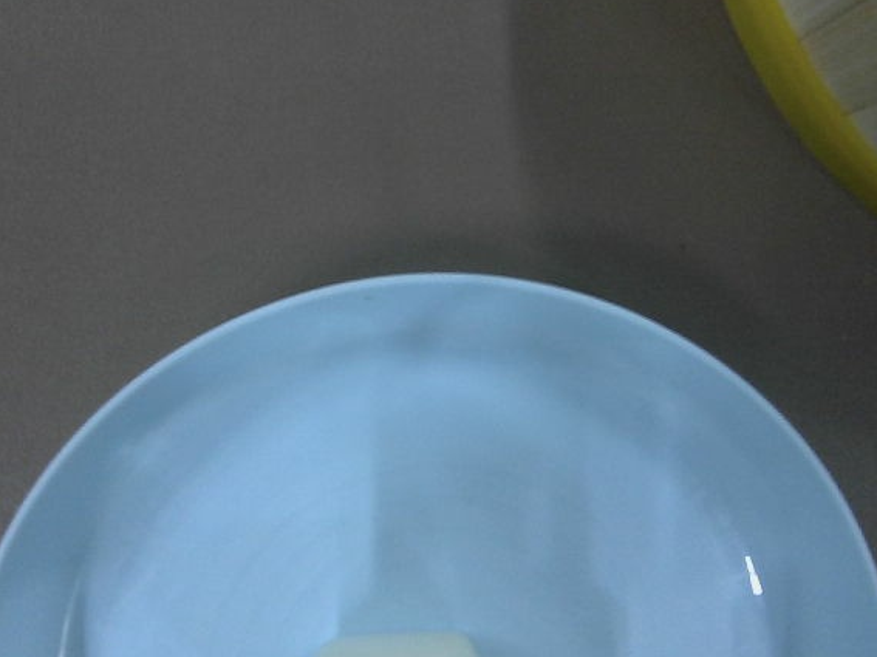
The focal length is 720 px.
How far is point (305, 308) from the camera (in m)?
0.136
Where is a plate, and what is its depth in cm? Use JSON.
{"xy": [508, 462], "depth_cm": 15.7}
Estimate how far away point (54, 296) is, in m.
0.155
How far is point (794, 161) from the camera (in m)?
0.160
